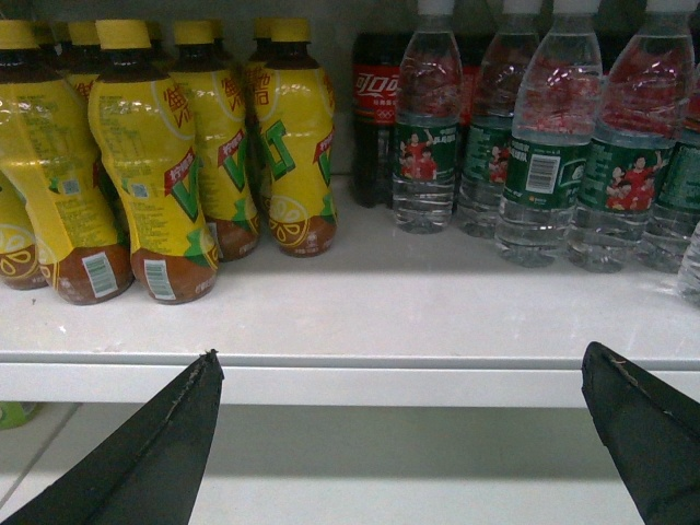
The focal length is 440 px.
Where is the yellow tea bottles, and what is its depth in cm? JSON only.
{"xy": [154, 165], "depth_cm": 29.5}
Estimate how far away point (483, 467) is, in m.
0.513
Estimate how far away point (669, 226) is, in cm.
38.1
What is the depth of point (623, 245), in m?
0.384
